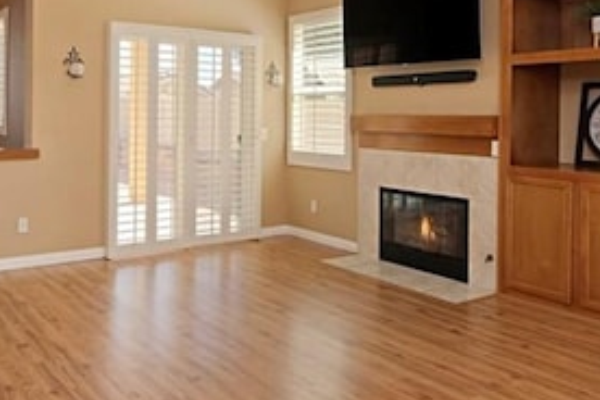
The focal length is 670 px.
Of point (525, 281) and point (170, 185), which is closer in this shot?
point (525, 281)

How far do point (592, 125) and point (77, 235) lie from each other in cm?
424

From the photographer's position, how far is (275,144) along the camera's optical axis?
7.08m

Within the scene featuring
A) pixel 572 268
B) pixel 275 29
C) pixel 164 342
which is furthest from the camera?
pixel 275 29

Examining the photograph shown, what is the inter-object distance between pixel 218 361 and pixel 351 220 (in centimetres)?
306

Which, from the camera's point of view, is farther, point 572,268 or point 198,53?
point 198,53

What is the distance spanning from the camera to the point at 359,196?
625 centimetres

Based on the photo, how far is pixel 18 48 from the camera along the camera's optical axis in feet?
20.4

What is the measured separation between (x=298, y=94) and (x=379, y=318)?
3145 mm

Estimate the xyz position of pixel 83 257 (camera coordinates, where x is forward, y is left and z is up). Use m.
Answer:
(5.85, 1.91, -0.48)

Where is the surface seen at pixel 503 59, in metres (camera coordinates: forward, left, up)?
(4.92, -1.49, 1.05)

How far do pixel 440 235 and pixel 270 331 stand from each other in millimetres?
1977

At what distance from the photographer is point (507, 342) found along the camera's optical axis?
13.5 ft

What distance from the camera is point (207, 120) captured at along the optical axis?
639 centimetres

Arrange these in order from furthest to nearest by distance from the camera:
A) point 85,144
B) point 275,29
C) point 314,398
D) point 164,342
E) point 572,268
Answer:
1. point 275,29
2. point 85,144
3. point 572,268
4. point 164,342
5. point 314,398

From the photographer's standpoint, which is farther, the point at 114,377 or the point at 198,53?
the point at 198,53

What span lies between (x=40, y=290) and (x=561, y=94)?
13.6 ft

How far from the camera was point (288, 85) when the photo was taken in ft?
23.2

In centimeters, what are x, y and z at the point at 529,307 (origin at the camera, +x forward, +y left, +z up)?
(480, -155, -70)

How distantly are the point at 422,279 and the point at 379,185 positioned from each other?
97 cm

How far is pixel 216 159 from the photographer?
6.51m

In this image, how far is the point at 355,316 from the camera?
179 inches

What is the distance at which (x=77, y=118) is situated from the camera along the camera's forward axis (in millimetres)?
5682
